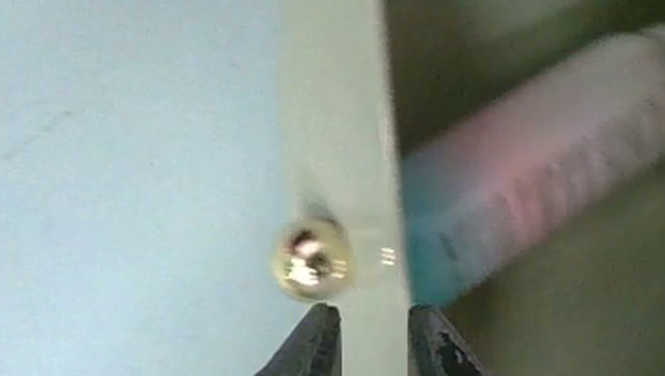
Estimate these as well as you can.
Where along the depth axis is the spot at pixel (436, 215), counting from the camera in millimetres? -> Approx. 185 mm
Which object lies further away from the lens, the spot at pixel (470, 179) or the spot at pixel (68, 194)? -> The spot at pixel (68, 194)
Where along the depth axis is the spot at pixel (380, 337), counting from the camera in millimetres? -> Approx. 180 mm
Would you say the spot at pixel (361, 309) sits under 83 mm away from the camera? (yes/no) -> No
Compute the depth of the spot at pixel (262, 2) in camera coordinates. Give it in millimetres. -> Approx. 259 mm
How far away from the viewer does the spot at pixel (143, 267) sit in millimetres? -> Approx. 255 mm
